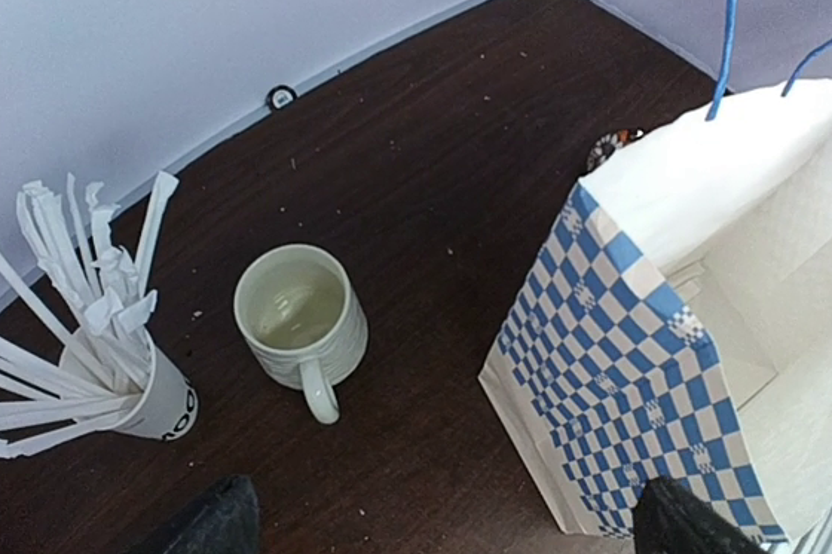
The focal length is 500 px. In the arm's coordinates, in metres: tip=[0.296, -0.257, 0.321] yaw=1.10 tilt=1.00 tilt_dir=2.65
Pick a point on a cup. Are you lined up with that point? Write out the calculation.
Cup: at (299, 314)
Where the gripper would land, going straight down: (432, 528)
Error right in the picture ≈ -0.121 m
Error up in the picture ≈ 0.173 m
Picture right, in the arm's axes = (cos(yaw), sin(yaw)) = (cos(1.10), sin(1.10)) = (0.454, 0.891)
Picture up, in the arm's axes = (-sin(yaw), cos(yaw)) = (-0.891, 0.454)
Move = error right × picture right + error up × picture up = -0.121 × (0.454, 0.891) + 0.173 × (-0.891, 0.454) = (-0.209, -0.029) m
New position = tip + move = (0.296, -0.257) + (-0.209, -0.029) = (0.087, -0.286) m
Distance to move = √((-0.209)² + (-0.029)²) = 0.211 m
Lined up (within 0.02 m)? 0.211 ≥ 0.02, so no
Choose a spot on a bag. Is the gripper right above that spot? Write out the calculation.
Bag: at (728, 318)
Where the gripper would land, going straight down: (432, 528)
Error right in the picture ≈ 0.283 m
Error up in the picture ≈ 0.173 m
Picture right, in the arm's axes = (cos(yaw), sin(yaw)) = (cos(1.10), sin(1.10)) = (0.454, 0.891)
Picture up, in the arm's axes = (-sin(yaw), cos(yaw)) = (-0.891, 0.454)
Move = error right × picture right + error up × picture up = 0.283 × (0.454, 0.891) + 0.173 × (-0.891, 0.454) = (-0.026, 0.331) m
New position = tip + move = (0.296, -0.257) + (-0.026, 0.331) = (0.270, 0.074) m
Distance to move = √((-0.026)² + 0.331²) = 0.332 m
Lined up (within 0.02 m)? 0.332 ≥ 0.02, so no
